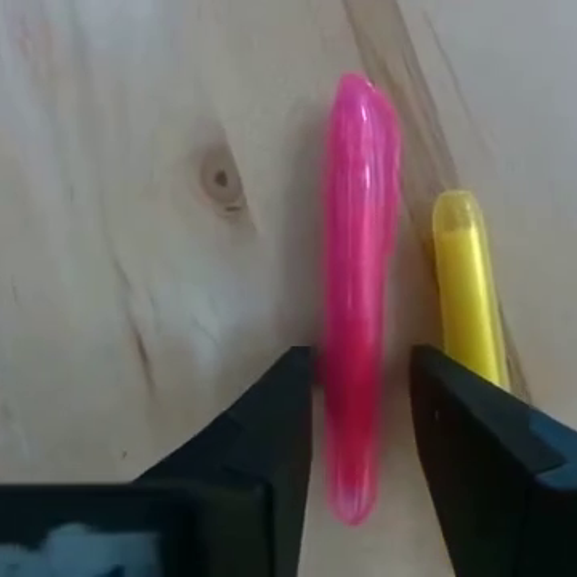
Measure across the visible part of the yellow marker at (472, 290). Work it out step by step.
Physical size ~ 1.1 cm
Edge pixels: (439, 295), (495, 288)
Size in the image = sqrt((495 - 439)**2 + (295 - 288)**2) = 56 px
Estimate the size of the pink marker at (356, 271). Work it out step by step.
Physical size ~ 8.4 cm
Edge pixels: (344, 519), (366, 81)
Size in the image = sqrt((366 - 344)**2 + (519 - 81)**2) = 439 px
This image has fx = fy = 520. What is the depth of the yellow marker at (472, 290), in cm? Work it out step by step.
Distance = focal length * physical size / size in the image = 520 * 1.1 / 56 = 10.2 cm
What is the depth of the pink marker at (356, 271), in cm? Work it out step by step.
Distance = focal length * physical size / size in the image = 520 * 8.4 / 439 = 9.9 cm
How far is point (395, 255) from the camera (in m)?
0.101
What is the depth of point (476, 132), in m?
0.103
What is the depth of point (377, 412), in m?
0.101
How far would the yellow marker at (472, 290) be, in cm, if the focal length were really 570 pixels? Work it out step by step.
Distance = focal length * physical size / size in the image = 570 * 1.1 / 56 = 11.2 cm
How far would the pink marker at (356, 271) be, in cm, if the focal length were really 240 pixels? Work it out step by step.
Distance = focal length * physical size / size in the image = 240 * 8.4 / 439 = 4.6 cm
